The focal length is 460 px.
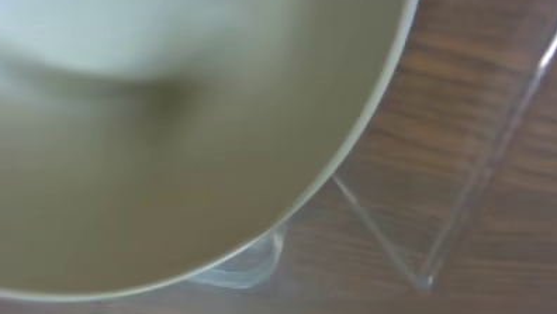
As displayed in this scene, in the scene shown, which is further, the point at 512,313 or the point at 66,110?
the point at 512,313

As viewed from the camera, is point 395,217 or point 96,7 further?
point 395,217

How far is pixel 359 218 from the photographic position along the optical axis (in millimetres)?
206

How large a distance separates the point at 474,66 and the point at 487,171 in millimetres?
46

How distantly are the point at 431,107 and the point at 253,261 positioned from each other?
100 mm

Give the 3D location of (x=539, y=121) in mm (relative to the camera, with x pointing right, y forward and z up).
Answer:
(103, 196, 13)

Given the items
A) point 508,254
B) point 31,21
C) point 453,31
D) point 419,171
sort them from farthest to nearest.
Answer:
1. point 508,254
2. point 419,171
3. point 453,31
4. point 31,21

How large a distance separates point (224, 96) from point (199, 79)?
13mm

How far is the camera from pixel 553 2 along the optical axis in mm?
177

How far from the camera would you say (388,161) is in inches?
7.71

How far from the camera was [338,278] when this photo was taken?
21.9cm

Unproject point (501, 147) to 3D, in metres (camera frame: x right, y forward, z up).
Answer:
(0.090, 0.199, 0.003)

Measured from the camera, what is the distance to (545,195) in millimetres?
211

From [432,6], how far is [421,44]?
0.013m

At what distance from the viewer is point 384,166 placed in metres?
0.197

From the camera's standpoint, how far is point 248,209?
128mm

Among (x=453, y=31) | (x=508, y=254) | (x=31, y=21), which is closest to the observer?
(x=31, y=21)

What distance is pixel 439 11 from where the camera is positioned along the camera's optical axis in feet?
0.569

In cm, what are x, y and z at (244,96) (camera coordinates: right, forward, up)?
(-1.2, 15.9, 2.1)

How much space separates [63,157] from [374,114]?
11.8 centimetres

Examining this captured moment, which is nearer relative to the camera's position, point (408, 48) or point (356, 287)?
point (408, 48)

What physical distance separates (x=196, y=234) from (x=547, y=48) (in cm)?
14.7

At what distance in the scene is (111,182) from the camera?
148mm
